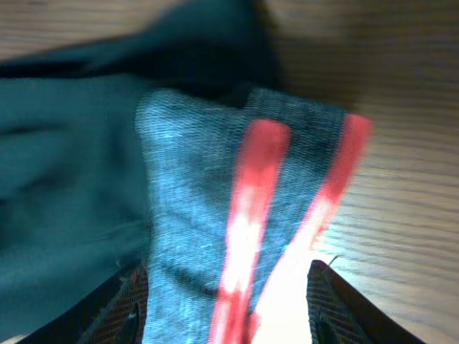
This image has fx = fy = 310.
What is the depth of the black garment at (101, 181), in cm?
18.8
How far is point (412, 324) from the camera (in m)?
0.163
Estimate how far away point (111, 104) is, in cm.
17.6
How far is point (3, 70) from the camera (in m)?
0.199
